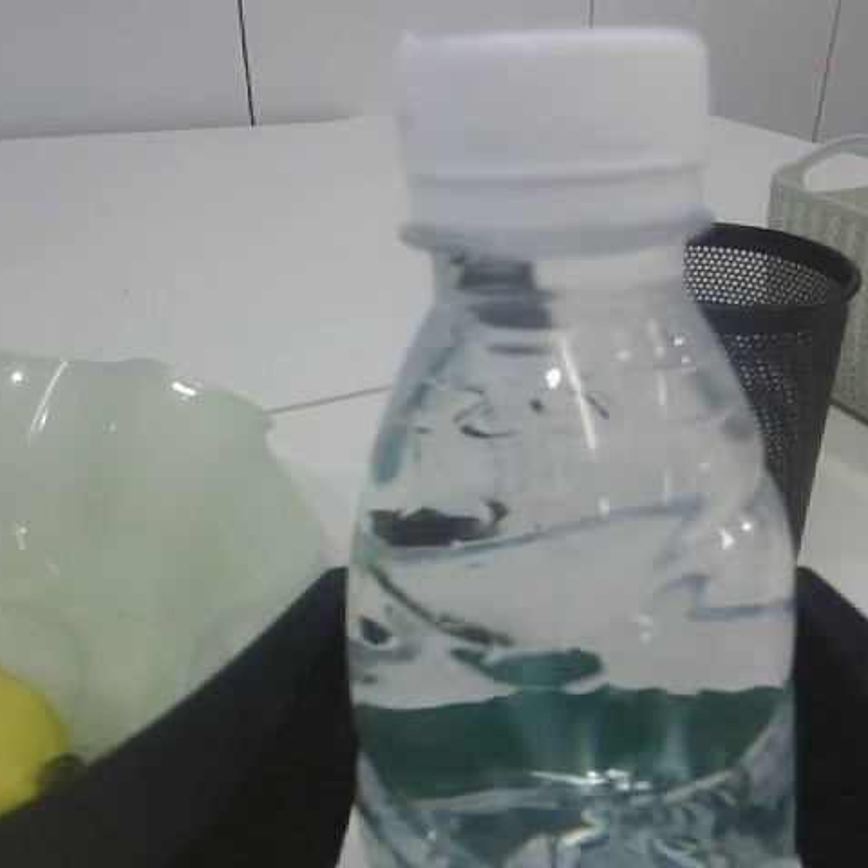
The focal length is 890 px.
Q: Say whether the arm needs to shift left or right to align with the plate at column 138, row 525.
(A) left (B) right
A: A
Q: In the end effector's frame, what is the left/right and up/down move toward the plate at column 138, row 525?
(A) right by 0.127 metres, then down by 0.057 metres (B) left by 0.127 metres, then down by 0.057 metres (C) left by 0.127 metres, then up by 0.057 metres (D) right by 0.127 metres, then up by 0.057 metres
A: B
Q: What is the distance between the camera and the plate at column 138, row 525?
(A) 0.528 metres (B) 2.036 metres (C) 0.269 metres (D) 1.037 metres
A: C
